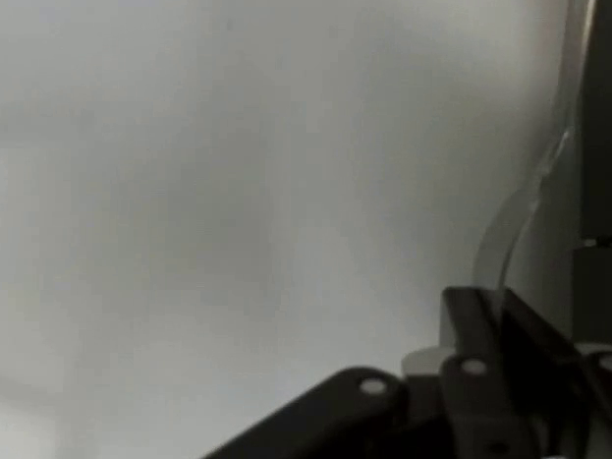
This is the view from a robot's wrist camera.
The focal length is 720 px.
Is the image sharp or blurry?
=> Somewhat blurry
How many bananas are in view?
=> None
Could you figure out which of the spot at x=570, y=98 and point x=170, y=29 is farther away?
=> spot at x=570, y=98
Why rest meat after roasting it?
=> Resting helps the meat hold on to its juices when it is cut.
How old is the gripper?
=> Can't tell from the photo
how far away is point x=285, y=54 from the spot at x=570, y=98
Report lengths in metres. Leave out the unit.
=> 0.119
